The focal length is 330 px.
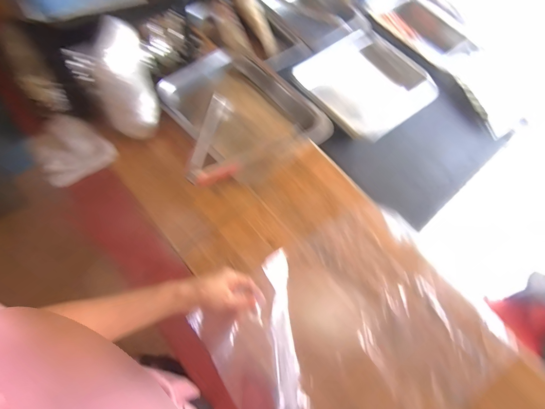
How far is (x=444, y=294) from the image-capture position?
25.48 inches

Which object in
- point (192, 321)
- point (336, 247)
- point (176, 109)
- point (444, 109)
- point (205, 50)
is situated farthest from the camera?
point (444, 109)

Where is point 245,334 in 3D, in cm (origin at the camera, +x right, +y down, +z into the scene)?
(-4.3, 20.5, 52.2)

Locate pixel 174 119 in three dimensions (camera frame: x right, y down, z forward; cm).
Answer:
(-22.5, -19.6, 76.4)

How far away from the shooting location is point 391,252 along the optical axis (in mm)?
682

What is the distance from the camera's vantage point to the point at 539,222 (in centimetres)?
157.7

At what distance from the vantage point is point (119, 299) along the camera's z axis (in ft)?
1.454

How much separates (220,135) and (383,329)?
1.867 ft

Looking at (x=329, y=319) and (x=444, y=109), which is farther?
(x=444, y=109)

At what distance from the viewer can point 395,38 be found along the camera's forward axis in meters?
1.097

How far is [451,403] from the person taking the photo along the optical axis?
57.4 centimetres

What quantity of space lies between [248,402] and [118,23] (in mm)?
658

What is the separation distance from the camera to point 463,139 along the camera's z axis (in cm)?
95.2

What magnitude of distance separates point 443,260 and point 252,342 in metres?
1.510

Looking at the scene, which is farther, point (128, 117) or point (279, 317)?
point (128, 117)

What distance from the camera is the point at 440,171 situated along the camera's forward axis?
0.936 m

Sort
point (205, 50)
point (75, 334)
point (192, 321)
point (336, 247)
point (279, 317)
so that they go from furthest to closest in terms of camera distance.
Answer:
point (205, 50), point (336, 247), point (279, 317), point (192, 321), point (75, 334)

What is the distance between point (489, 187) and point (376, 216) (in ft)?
4.397

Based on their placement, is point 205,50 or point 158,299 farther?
point 205,50

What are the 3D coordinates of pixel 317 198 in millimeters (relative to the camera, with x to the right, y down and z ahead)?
(96, -13, 714)

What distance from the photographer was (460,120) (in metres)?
0.972

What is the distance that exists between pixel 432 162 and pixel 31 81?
1012mm
